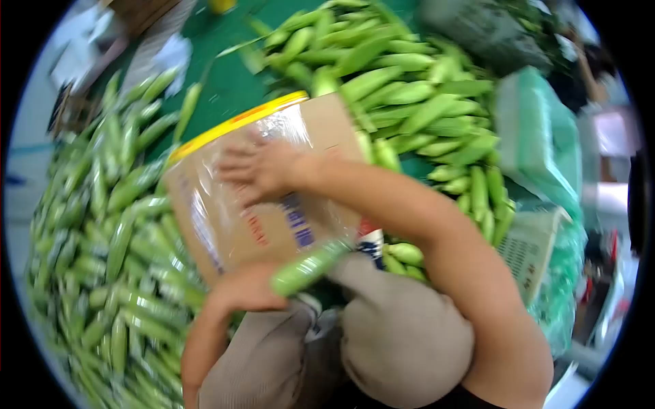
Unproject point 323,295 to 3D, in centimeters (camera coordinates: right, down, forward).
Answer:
(-0.6, 28.5, 61.9)

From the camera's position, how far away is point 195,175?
376mm

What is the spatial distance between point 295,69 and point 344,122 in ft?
0.96

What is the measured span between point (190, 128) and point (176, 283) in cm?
46.7

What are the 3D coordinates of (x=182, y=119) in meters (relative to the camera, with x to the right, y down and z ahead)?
(-0.465, -0.277, 0.528)

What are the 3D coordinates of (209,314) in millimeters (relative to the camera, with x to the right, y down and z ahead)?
(-187, 177, 267)

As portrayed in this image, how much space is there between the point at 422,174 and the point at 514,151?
396 millimetres

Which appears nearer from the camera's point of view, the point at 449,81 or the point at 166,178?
the point at 166,178

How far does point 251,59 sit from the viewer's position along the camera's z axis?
0.54 m

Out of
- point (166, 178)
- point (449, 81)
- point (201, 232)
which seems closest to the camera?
point (201, 232)

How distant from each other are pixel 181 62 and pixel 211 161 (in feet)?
1.72

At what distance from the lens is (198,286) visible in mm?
437

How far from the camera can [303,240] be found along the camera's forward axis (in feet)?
1.32

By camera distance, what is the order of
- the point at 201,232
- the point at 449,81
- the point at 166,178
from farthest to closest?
the point at 449,81 > the point at 166,178 > the point at 201,232

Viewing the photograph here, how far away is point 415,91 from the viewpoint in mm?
493

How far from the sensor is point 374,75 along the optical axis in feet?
1.54

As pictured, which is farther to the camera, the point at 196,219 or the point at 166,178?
the point at 166,178

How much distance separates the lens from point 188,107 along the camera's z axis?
20.67 inches

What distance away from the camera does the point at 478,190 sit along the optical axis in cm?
55.6

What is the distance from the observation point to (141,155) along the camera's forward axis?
0.52 meters

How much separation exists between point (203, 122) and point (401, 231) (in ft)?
2.10

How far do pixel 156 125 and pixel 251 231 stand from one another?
1.813 feet
